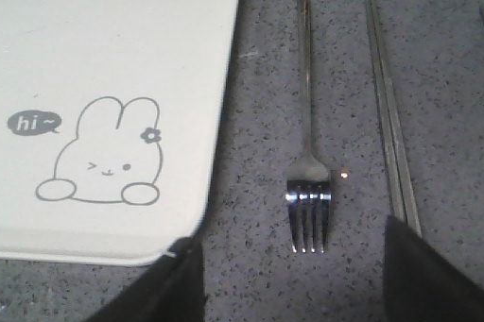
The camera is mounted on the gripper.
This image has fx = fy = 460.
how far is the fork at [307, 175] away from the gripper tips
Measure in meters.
0.142 meters.
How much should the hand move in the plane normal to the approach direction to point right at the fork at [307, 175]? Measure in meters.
0.007 meters to the right, 0.038 meters down.
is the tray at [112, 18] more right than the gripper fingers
Nope.
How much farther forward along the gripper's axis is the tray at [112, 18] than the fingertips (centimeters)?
23.7 centimeters.
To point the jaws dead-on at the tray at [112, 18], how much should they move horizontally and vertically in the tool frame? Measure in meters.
0.126 meters to the left, 0.036 meters up.
